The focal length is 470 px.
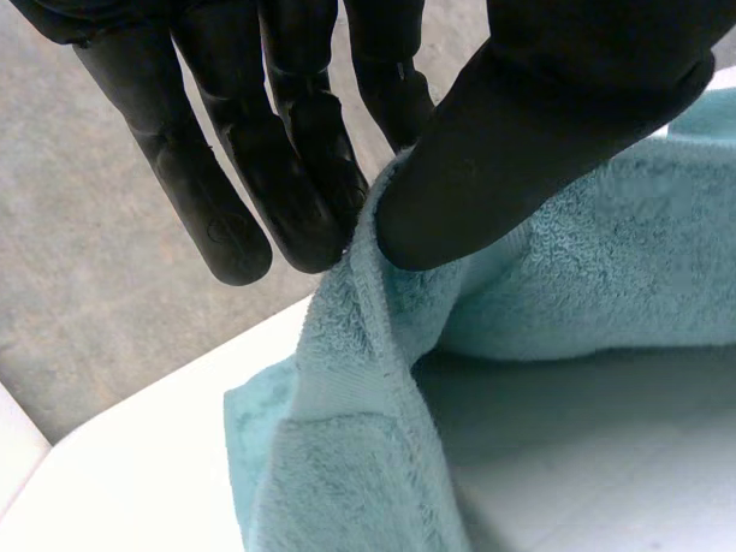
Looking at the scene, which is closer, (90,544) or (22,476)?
(90,544)

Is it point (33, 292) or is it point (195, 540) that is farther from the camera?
point (33, 292)

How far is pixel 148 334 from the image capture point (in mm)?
640

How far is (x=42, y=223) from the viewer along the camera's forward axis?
1.913 ft

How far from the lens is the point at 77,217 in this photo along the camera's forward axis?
59.4cm

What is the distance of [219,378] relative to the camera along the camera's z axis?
1.817 ft

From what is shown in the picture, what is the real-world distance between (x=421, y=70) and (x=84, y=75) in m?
0.449

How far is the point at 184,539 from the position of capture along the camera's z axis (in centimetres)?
30.8

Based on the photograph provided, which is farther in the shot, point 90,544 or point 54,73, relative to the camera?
point 54,73

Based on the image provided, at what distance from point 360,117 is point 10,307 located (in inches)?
20.64

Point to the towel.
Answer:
[375, 345]

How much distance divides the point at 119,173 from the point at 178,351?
249 mm

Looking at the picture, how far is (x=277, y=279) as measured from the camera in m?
0.681

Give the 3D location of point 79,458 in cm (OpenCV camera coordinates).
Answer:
(-32.0, 20.4, 51.8)

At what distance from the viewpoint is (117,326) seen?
62.6 centimetres

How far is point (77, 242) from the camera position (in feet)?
1.962

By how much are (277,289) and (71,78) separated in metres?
0.365

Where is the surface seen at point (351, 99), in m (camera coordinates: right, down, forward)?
(-0.023, -0.254, 0.677)
